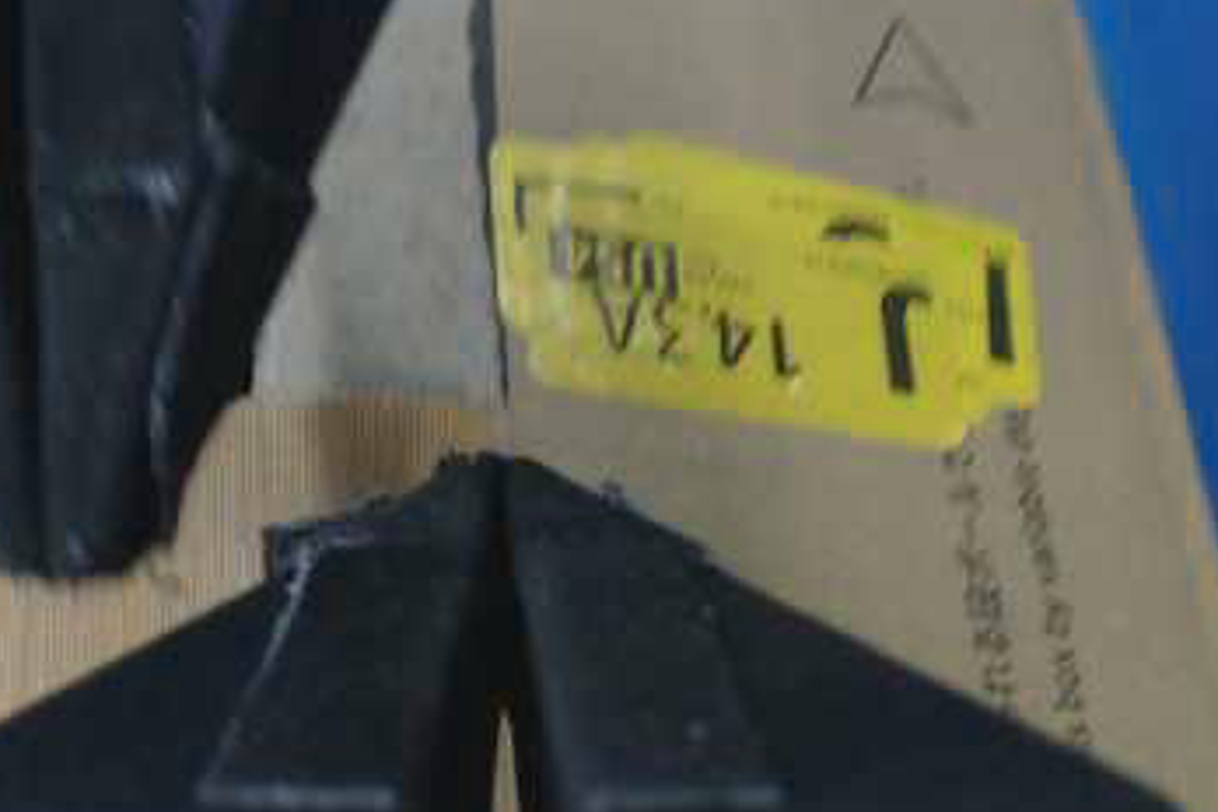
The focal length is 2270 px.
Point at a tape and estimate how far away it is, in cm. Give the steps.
Pixel: (680, 278)
Edges: (495, 245), (1037, 336)
Span in pixels = √((1037 − 495)² + (336 − 245)²) = 550 px
Physical span ≈ 6.0 cm
Depth = focal length × physical span / span in pixels = 2270 × 6.0 / 550 = 24.8 cm
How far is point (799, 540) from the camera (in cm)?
22.0
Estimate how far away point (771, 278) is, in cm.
23.8
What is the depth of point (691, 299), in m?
0.23
